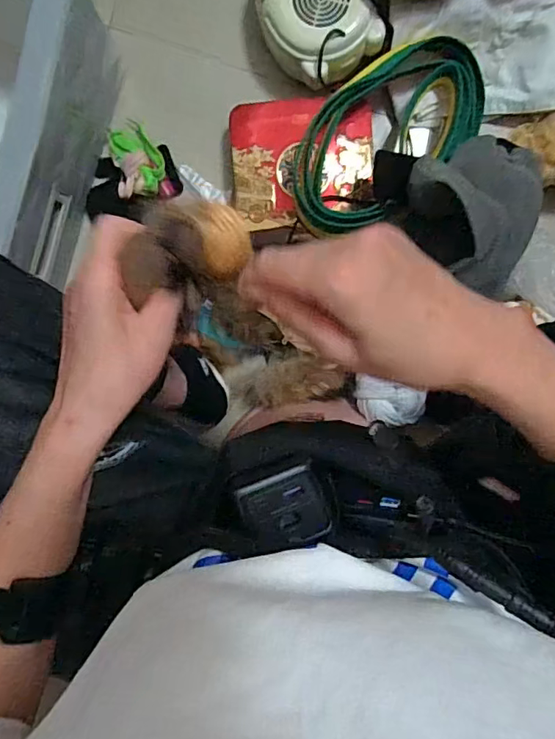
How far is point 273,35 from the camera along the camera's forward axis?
588mm

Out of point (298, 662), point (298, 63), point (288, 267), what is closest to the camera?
point (298, 662)

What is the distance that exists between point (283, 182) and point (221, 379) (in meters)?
0.252

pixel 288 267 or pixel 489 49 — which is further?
pixel 489 49

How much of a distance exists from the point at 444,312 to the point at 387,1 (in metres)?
0.521

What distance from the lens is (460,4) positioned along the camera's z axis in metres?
0.580

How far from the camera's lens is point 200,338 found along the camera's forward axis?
0.614 meters

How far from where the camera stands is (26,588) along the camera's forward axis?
0.291m

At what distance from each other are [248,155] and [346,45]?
0.161 meters

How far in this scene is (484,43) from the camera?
2.033ft

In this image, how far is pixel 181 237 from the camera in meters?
0.295

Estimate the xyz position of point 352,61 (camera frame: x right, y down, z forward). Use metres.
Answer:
(0.087, -0.361, 0.600)

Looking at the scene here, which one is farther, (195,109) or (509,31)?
(195,109)

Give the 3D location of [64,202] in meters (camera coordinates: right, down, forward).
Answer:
(-0.247, -0.193, 0.593)

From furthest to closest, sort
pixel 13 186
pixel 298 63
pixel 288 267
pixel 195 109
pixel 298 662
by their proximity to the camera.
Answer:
1. pixel 195 109
2. pixel 298 63
3. pixel 13 186
4. pixel 288 267
5. pixel 298 662

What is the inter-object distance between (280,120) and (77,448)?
0.503 metres

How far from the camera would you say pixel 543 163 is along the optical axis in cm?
61.1

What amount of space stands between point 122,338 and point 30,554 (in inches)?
5.07

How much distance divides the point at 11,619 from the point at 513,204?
2.099 feet

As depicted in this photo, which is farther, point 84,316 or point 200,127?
point 200,127

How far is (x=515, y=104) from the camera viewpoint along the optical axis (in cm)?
63.9

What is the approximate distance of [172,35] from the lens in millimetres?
741

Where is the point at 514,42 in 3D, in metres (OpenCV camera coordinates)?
(0.284, -0.393, 0.615)
